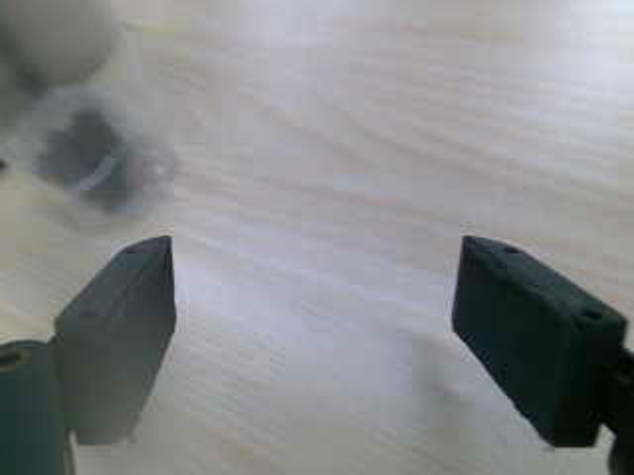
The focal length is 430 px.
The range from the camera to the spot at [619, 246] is 14.7cm.
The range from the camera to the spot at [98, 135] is 13.0cm.
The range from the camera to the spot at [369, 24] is 20.9cm.
